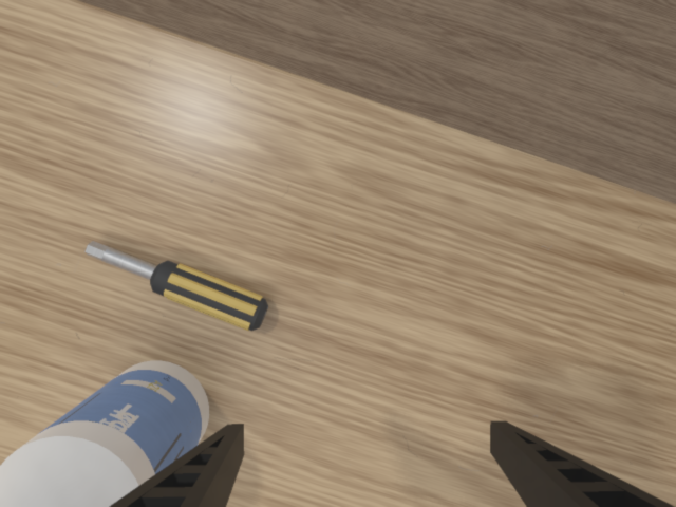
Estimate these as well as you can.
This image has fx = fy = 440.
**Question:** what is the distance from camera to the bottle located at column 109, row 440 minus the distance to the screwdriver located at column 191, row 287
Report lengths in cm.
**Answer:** -5.9 cm

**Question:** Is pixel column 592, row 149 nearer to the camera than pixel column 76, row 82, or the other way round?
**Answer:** Pixel column 76, row 82

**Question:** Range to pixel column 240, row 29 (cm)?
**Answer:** 94.7 cm

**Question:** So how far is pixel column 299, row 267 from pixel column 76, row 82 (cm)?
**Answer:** 15.8 cm

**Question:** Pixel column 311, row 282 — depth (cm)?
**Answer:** 24.9 cm

